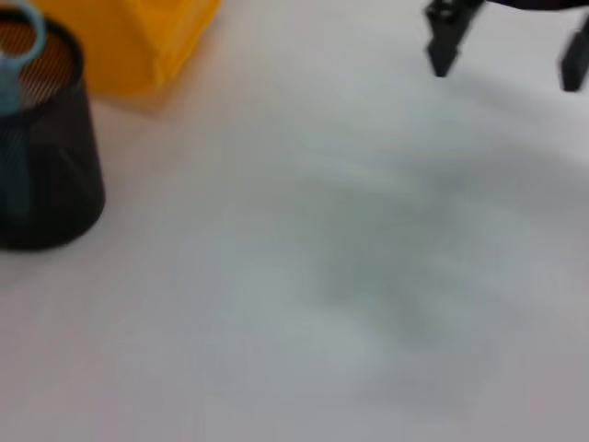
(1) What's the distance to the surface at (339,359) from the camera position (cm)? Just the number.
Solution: 30.4
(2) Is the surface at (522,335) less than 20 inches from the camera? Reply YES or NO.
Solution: YES
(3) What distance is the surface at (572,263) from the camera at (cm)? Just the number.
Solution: 37.4
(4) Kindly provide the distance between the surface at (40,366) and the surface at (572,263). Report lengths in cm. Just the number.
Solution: 32.7
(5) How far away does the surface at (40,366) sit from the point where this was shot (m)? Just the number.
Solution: 0.276
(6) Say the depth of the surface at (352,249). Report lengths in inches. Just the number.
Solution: 13.8
